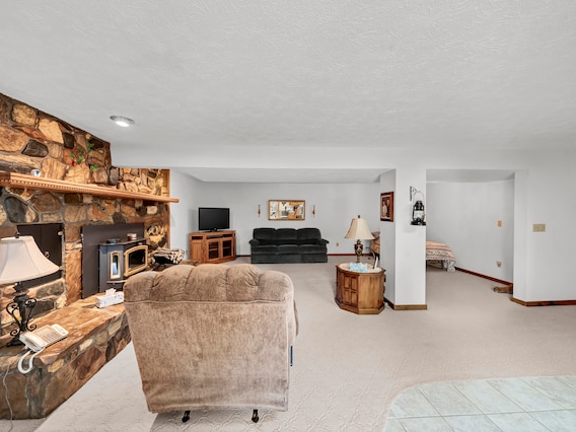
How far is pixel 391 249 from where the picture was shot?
368 cm

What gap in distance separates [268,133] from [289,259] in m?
4.36

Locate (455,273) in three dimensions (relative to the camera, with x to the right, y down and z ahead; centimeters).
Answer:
(371, 127, 568)

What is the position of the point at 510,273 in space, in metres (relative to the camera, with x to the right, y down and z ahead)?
(4.15, 1.07, 4.82)

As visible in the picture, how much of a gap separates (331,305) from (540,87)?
3.13 meters

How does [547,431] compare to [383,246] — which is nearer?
[547,431]

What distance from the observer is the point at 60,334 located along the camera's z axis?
1.82 meters

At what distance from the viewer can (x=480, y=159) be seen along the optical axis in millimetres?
3553

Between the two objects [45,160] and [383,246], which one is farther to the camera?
[383,246]

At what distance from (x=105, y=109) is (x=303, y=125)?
1.78m

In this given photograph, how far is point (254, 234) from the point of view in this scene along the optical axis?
724 cm

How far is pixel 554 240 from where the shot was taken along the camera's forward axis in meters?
3.79

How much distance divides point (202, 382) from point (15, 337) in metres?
1.44

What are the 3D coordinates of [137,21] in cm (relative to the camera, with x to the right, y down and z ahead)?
(-70, -89, 113)

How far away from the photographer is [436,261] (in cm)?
615

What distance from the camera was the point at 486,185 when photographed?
211 inches

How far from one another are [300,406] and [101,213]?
2.94 m

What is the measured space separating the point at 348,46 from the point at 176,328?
1.83 m

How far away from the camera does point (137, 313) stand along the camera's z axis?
142 cm

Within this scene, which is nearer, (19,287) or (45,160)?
(19,287)

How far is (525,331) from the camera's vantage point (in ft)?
9.90

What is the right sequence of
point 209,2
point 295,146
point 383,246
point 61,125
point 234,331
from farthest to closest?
point 383,246, point 295,146, point 61,125, point 234,331, point 209,2

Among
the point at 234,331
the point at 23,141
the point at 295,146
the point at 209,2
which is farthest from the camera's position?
the point at 295,146
